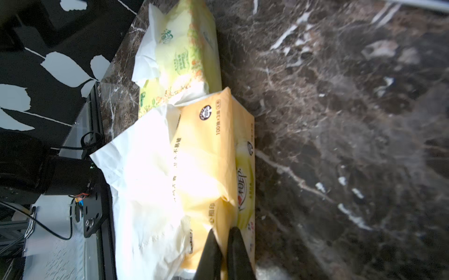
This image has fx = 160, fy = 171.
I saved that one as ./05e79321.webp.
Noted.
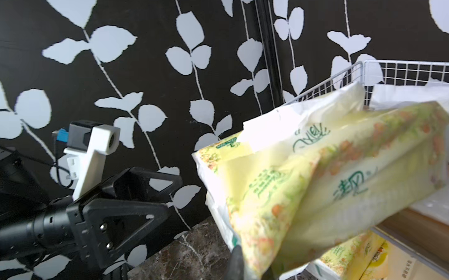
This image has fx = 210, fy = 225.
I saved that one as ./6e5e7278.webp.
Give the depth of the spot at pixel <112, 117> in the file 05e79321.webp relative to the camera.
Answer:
34.1 cm
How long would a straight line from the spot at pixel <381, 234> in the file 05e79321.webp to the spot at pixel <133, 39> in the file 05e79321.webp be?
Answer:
49.5 cm
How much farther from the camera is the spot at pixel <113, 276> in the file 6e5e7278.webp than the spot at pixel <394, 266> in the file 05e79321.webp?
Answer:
64.9 cm
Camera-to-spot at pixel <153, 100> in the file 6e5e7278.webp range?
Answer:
64.0 cm
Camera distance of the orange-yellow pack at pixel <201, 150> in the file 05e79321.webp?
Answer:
10.4 cm
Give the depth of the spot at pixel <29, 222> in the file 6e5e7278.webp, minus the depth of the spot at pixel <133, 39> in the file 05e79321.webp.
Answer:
-9.7 cm
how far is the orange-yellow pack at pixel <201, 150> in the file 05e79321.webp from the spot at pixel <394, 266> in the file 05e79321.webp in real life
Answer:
11.9 cm
